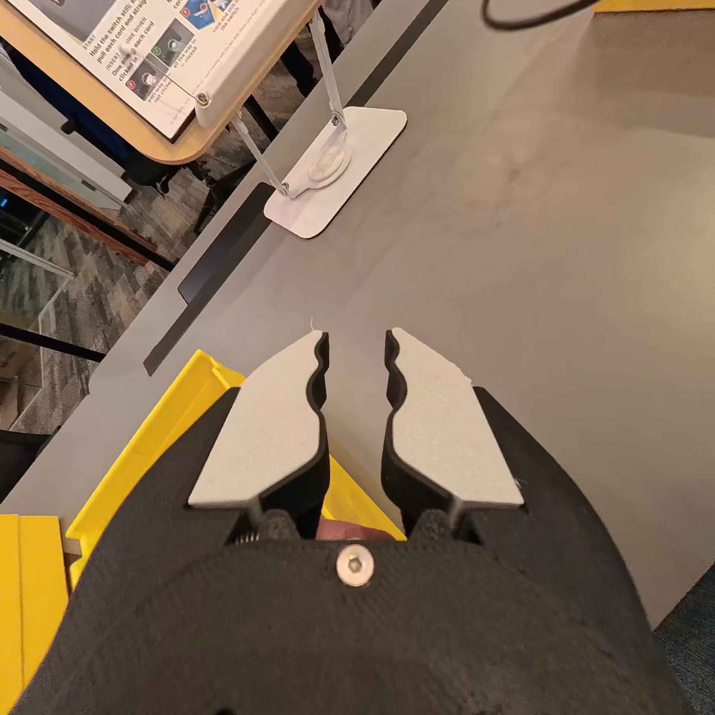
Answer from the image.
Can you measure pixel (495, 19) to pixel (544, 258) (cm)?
Close to 39.2 centimeters.
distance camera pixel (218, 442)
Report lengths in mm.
Depth: 75 millimeters.
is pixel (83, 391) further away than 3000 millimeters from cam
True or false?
false
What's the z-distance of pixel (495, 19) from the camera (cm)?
Its depth is about 40.3 centimeters.
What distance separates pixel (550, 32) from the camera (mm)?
About 351 millimeters from the camera.
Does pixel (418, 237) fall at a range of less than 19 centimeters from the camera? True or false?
false
